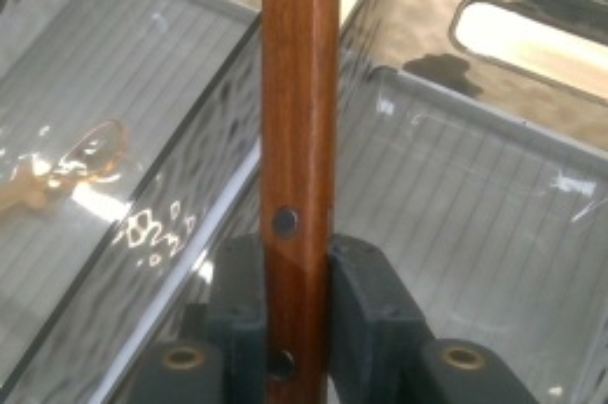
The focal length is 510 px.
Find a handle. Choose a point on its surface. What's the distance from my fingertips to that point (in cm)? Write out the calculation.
Where the fingertips would meet: at (289, 270), depth ≈ 11.2 cm
Handle: at (298, 136), depth ≈ 8.3 cm
Forward = object depth − fingertip depth = 8.3 − 11.2 = -2.9 cm
Right of the fingertips ≈ -0.1 cm
Down from the fingertips ≈ -2.4 cm
Total distance = √(forward² + right² + down²) = √((-2.9)² + (-0.1)² + (-2.4)²) = 3.8 cm
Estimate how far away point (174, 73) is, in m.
0.287
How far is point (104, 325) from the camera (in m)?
0.200
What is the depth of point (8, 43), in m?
0.289
